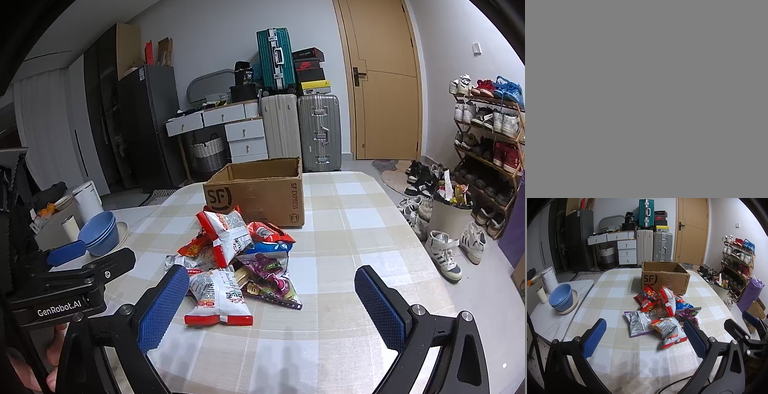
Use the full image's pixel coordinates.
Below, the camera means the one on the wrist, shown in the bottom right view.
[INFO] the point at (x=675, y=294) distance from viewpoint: 399 millimetres
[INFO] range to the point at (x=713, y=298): 411 millimetres
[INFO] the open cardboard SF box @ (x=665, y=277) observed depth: 375 millimetres
